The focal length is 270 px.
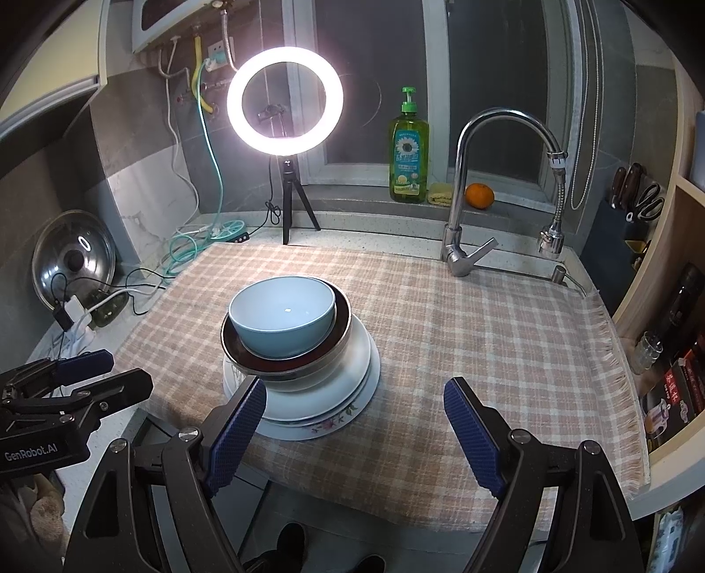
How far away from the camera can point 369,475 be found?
25.0cm

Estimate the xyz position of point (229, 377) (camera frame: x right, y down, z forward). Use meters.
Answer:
(-0.150, 0.087, 0.296)

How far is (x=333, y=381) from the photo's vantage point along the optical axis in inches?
11.17

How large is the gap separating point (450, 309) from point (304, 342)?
270 millimetres

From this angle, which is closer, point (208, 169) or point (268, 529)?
point (208, 169)

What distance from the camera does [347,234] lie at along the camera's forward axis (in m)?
0.689

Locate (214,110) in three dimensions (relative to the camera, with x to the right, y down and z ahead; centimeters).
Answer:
(-38.7, -54.5, 54.0)

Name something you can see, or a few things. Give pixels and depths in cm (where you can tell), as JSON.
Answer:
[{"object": "lit ring light", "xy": [285, 100]}, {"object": "pot lid", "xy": [73, 265]}, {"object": "chrome tap", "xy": [458, 184], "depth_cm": 41.5}]

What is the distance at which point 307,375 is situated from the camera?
0.244 meters

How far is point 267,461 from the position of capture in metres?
0.268

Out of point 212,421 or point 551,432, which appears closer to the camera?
point 212,421

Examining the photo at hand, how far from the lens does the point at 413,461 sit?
0.852ft

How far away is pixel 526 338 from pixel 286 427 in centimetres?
36.7

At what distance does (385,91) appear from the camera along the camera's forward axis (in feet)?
1.800

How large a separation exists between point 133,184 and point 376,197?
68.9 centimetres

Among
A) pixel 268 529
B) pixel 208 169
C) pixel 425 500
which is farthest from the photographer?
pixel 268 529

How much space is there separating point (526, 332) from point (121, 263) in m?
1.065

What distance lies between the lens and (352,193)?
0.690m
